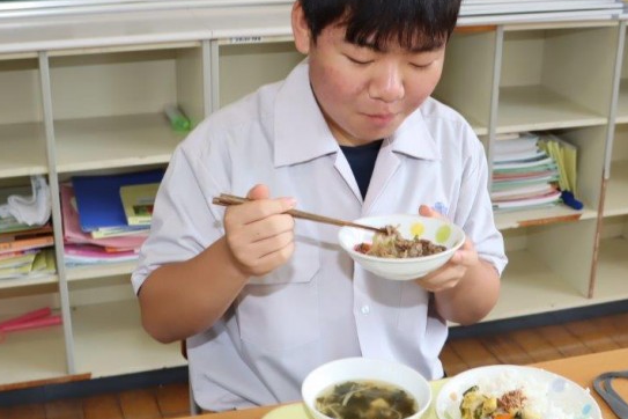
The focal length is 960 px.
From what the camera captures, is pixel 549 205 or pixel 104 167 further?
pixel 549 205

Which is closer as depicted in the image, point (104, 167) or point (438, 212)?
point (438, 212)

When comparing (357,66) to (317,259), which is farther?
(317,259)

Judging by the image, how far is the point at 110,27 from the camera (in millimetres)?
2448

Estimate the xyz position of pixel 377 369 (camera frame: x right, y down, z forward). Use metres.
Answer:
(0.08, 0.20, 1.20)

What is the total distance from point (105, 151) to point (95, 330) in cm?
61

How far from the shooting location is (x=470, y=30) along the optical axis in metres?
2.72

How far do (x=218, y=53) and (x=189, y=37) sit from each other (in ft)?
0.48

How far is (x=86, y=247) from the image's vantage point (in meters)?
2.58

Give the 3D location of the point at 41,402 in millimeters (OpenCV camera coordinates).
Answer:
(-768, 542, 2714)

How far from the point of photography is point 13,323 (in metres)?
2.85

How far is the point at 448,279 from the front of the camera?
1240 mm

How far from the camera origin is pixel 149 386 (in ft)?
9.16

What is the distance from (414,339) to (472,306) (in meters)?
0.11

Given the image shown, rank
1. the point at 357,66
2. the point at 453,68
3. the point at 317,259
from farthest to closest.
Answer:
the point at 453,68 > the point at 317,259 > the point at 357,66

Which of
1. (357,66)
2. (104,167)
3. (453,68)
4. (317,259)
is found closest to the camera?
(357,66)

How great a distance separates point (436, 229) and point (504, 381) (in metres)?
0.21

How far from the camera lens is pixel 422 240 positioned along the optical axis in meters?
1.25

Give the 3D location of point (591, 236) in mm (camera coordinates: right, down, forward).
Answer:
(880, 86, 3038)

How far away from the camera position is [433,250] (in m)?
1.21

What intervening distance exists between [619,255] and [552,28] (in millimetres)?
963

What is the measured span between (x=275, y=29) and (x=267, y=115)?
1066mm

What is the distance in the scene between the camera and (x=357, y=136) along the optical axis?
1334 millimetres
